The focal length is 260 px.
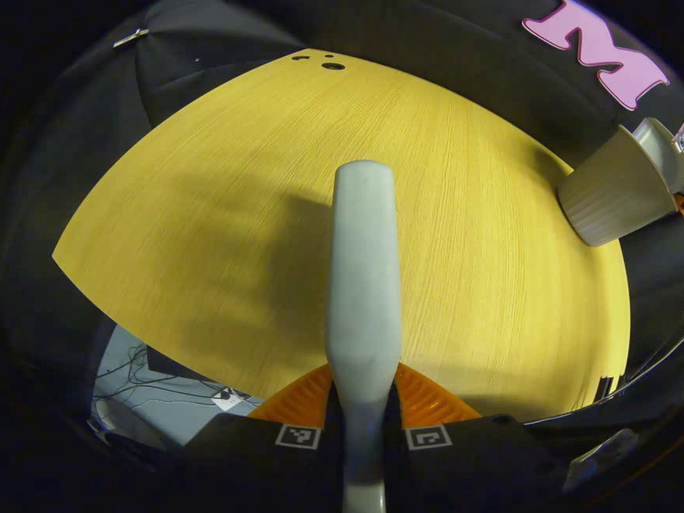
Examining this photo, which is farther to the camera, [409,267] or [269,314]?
[409,267]

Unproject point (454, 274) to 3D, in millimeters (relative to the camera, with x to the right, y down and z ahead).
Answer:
(117, 21, 242)

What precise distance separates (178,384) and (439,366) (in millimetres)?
1395

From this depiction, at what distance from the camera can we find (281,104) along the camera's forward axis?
297mm

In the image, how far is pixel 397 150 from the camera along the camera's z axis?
29.9cm

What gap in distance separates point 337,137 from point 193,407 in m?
1.495

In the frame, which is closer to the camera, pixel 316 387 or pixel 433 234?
pixel 316 387

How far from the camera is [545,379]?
20.9cm

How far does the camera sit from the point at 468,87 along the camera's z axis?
0.404 meters

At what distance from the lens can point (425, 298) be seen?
0.226 metres

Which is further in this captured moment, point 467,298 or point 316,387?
point 467,298

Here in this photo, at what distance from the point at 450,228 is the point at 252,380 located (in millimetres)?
264

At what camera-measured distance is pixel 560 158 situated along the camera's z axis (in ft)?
1.515

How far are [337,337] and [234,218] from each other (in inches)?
6.88

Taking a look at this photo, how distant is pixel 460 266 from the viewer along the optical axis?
0.247m

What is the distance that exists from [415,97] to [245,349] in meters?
0.526

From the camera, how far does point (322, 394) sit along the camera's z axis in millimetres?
102

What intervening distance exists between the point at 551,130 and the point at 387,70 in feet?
1.480

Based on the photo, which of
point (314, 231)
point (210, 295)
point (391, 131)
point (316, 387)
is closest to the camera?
point (316, 387)

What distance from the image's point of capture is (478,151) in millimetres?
346

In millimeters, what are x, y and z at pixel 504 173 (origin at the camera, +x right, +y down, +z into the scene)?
(275, -160, 340)

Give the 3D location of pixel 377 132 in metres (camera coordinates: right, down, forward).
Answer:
(0.047, -0.196, 0.307)

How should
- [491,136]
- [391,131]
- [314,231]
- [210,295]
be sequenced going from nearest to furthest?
1. [210,295]
2. [314,231]
3. [391,131]
4. [491,136]
